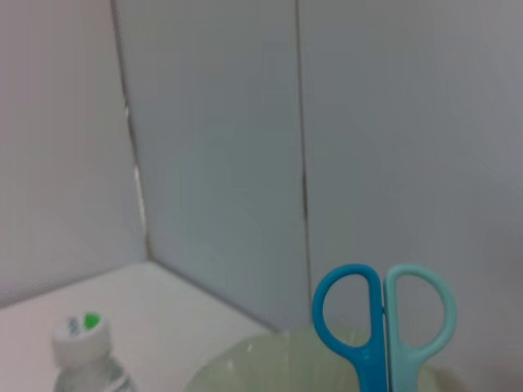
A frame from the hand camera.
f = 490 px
The plate at [261, 367] is at a depth of 474 millimeters.
The image puts the bottle cap at [81, 332] at a depth of 277 millimeters.
Looking through the camera, point [122, 311] is about 669 millimeters away.
From the camera's viewpoint, the farther of point [265, 360] and point [439, 17] is point [265, 360].
Between point [371, 35] and point [176, 273], the one more in the foreground is point [371, 35].
